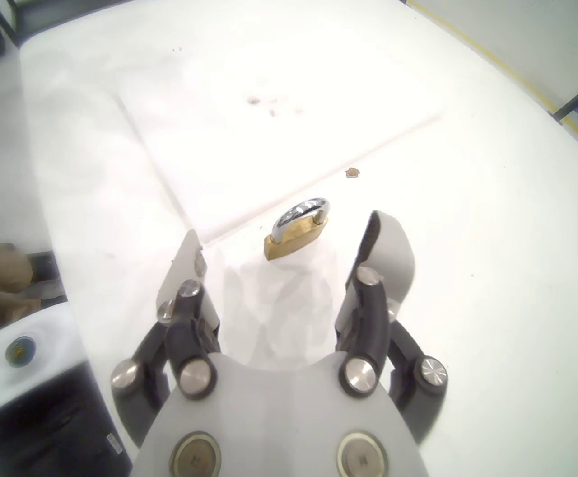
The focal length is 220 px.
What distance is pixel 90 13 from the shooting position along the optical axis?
0.272 m

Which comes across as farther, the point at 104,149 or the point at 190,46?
the point at 190,46

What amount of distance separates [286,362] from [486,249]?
0.197 m

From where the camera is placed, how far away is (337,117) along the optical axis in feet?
0.753

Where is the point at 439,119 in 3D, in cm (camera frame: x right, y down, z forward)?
(17.6, -12.5, 24.5)

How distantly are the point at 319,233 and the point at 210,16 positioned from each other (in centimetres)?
34.6

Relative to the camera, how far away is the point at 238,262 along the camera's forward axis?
0.541 feet

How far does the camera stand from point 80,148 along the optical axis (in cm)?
18.6

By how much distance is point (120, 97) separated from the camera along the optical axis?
213mm

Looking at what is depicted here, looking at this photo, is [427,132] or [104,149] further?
[427,132]

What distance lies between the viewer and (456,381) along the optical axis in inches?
5.69

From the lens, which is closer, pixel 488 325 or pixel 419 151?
pixel 488 325

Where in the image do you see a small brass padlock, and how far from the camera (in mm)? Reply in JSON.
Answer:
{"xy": [295, 237], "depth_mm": 151}

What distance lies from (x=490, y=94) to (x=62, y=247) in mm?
509

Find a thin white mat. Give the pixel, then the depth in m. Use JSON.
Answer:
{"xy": [272, 112], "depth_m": 0.223}

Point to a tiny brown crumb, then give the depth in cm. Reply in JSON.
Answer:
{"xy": [352, 172], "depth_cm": 20.5}

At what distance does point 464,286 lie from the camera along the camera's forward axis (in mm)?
172

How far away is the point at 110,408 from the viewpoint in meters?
0.121

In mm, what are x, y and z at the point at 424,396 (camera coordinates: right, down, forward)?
(43, 54, 65)

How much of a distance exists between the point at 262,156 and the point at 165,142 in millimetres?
91
